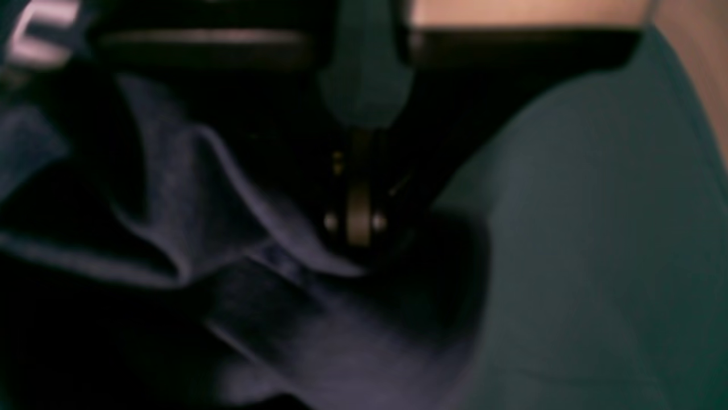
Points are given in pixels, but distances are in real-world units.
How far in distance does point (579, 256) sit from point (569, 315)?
0.123ft

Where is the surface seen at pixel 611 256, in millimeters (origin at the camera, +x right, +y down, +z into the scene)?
(162, 35, 202)

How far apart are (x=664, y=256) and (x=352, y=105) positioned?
0.242 metres

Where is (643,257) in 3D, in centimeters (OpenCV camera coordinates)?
(19.0, 3.6, 20.9)

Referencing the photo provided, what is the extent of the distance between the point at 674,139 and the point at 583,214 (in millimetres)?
114

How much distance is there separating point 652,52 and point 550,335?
23.4cm

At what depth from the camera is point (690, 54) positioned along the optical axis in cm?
25.5

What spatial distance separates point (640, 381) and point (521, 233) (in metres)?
0.130

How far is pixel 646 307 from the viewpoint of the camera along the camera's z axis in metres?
0.206

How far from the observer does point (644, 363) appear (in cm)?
20.1

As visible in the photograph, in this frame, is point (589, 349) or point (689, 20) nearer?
point (589, 349)

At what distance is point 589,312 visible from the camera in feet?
0.632

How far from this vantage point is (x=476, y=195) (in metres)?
0.182

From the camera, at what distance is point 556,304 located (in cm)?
18.7

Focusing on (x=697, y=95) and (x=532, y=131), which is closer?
(x=532, y=131)

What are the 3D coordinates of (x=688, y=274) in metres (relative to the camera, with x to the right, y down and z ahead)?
(0.239, 0.052, 0.220)

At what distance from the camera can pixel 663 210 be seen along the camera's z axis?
219mm

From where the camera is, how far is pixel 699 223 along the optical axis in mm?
230

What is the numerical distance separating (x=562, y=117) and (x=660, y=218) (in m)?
0.105

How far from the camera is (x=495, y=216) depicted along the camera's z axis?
18.4 cm
